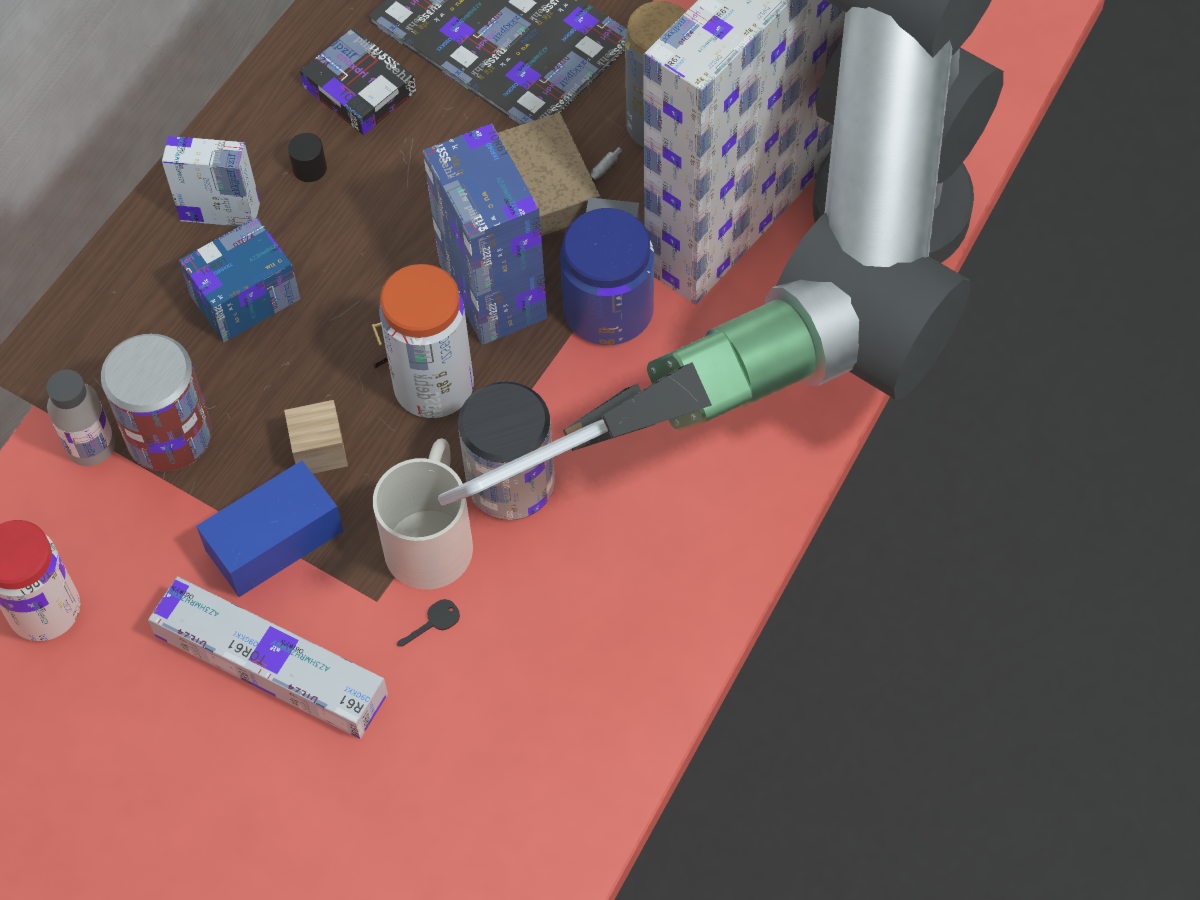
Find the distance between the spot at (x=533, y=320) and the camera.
Measured from the camera, the spot at (x=533, y=320) is 206 cm away.
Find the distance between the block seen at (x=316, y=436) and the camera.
Measured from the camera, the block seen at (x=316, y=436) is 197 cm away.
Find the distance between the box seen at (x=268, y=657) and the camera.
Measured from the camera, the box seen at (x=268, y=657) is 189 cm away.
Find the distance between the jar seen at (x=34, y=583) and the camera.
Measured from the camera, the jar seen at (x=34, y=583) is 185 cm away.
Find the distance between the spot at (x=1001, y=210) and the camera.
Measured from the camera, the spot at (x=1001, y=210) is 326 cm away.
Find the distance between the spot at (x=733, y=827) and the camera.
Measured from the camera, the spot at (x=733, y=827) is 284 cm away.
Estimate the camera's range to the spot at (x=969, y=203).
The spot at (x=969, y=203) sits 208 cm from the camera.
